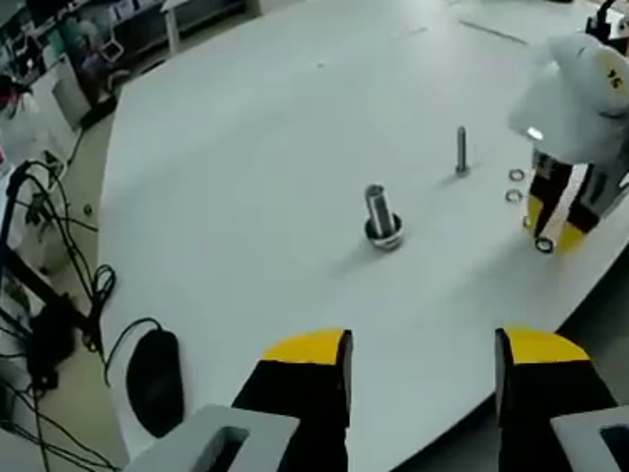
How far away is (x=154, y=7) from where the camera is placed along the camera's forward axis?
13.257ft

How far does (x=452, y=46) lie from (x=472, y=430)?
627mm

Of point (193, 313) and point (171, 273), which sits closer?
point (193, 313)

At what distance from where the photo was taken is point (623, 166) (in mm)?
165

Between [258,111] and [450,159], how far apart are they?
345mm

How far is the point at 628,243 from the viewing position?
0.241 meters

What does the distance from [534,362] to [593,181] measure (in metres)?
0.195

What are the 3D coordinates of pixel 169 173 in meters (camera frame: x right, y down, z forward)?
(-0.242, -0.089, 0.540)

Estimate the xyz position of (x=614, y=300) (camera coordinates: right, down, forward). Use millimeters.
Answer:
(249, 70, 221)

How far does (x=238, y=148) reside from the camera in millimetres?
520

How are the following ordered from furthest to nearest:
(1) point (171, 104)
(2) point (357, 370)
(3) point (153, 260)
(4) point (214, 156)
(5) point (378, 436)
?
1. (1) point (171, 104)
2. (4) point (214, 156)
3. (3) point (153, 260)
4. (2) point (357, 370)
5. (5) point (378, 436)

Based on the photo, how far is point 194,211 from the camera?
45.9 cm

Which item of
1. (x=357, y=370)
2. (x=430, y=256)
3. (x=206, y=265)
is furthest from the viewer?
(x=206, y=265)

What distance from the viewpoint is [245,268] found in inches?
14.73

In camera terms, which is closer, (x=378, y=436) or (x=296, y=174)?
(x=378, y=436)

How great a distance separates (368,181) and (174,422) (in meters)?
0.333

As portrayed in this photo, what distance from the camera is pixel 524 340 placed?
8.9 cm

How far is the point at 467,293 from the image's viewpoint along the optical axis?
0.920ft

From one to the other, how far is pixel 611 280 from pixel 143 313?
0.490 metres

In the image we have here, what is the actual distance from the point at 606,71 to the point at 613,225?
230mm

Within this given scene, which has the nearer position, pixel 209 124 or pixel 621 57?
pixel 621 57

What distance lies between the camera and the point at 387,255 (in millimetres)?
331

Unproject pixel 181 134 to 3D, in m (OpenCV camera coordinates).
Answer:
(-0.257, -0.171, 0.609)
